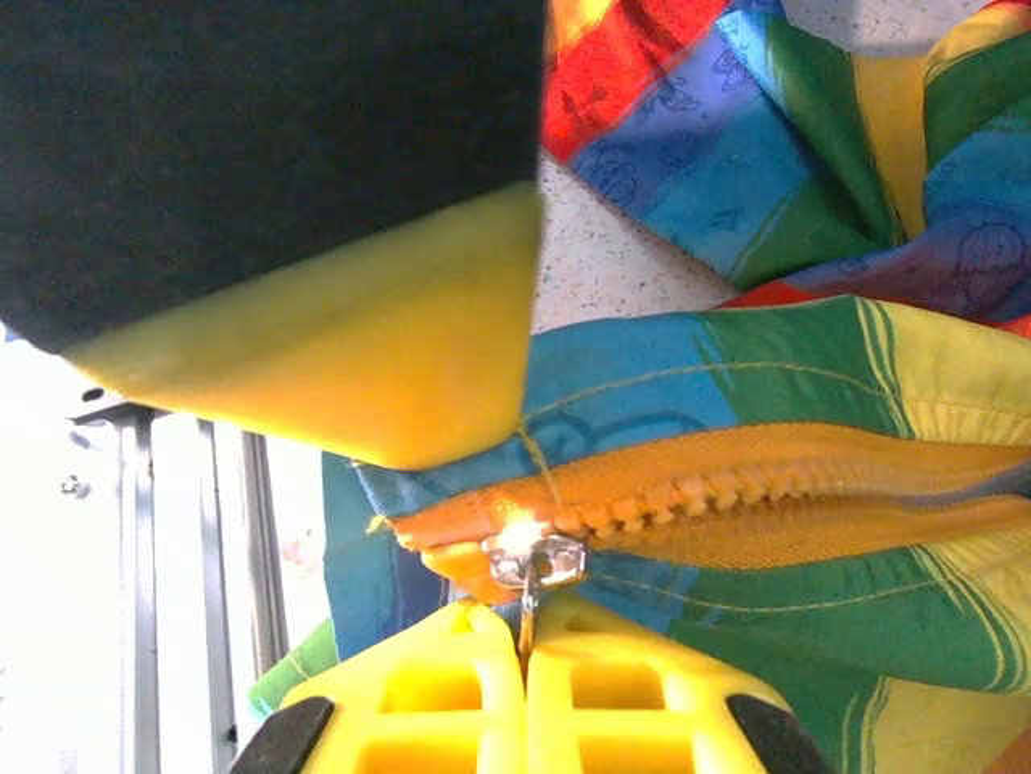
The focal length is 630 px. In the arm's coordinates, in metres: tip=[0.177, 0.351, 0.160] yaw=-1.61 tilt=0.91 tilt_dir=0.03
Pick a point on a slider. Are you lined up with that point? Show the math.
Slider: at (535, 563)
Spot straight below the gripper: (527, 627)
Error right in the image ≈ 0.003 m
Error up in the image ≈ 0.005 m
Image right, in the arm's axes = (cos(yaw), sin(yaw)) = (cos(-1.61), sin(-1.61)) = (-0.039, -0.999)
Image up, in the arm's axes = (-sin(yaw), cos(yaw)) = (0.999, -0.039)
Move = error right × image right + error up × image up = 0.003 × (-0.039, -0.999) + 0.005 × (0.999, -0.039) = (0.005, -0.003) m
Target = tip + move = (0.177, 0.351) + (0.005, -0.003) = (0.182, 0.348) m
Distance to move = √(0.005² + (-0.003)²) = 0.006 m
Lined up (within 0.02 m)? 0.006 < 0.02, so yes
